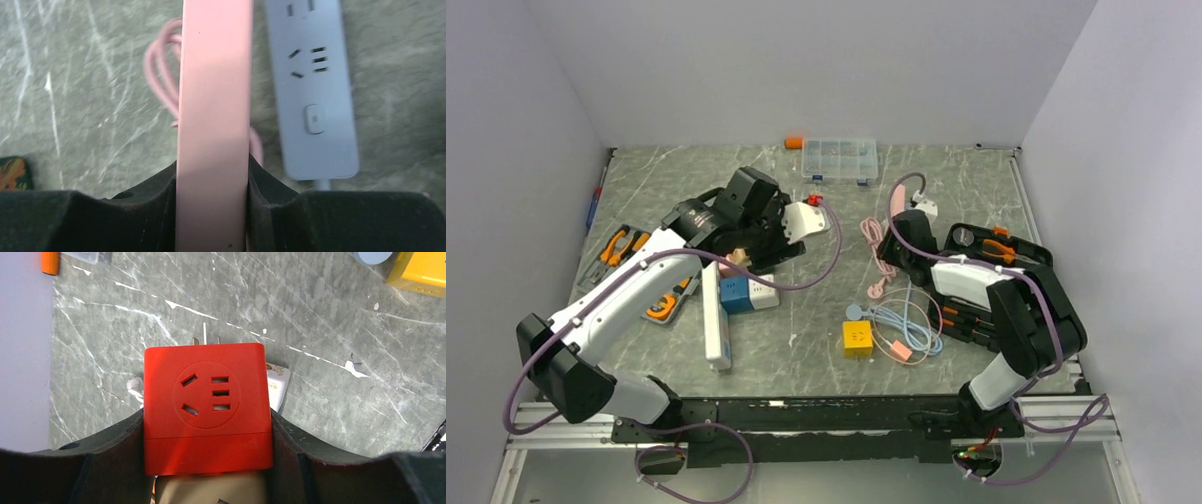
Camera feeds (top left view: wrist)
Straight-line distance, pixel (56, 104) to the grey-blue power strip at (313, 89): 0.28 meters.
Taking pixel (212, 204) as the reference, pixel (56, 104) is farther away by 0.17 meters.
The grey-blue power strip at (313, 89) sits 0.14 meters from the camera.
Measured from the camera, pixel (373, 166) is 0.16 meters away.
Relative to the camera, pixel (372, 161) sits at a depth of 0.16 meters.
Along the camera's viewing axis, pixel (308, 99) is 0.14 meters out.
